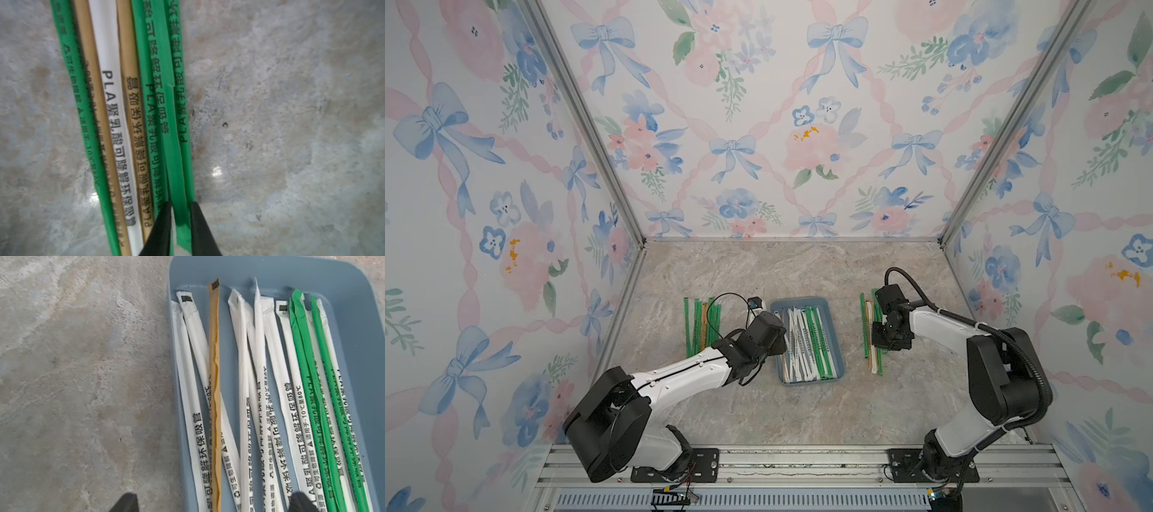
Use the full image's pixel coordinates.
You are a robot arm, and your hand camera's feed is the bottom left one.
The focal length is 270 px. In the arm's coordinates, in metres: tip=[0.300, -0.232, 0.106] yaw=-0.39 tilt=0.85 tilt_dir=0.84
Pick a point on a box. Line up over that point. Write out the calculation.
Box: pixel (356, 367)
Going straight down, the gripper lands at: (167, 476)
Offset right in the picture ~ 0.166 m
Offset up in the picture ~ 0.082 m
Picture right, in the arm's axes = (cos(yaw), sin(yaw)) = (cos(-0.39), sin(-0.39)) = (0.925, -0.380)
Picture up, in the arm's axes = (-sin(yaw), cos(yaw)) = (0.380, 0.925)
Move = offset right * picture right + offset up * picture up = 0.166 * (0.925, -0.380) + 0.082 * (0.380, 0.925) = (0.185, 0.013) m
Target = tip + move = (0.300, -0.232) + (0.185, 0.013) = (0.485, -0.219) m
Distance to move = sqrt(0.185**2 + 0.013**2) = 0.185 m
Lined up already (within 0.02 m)? 0.185 >= 0.02, so no
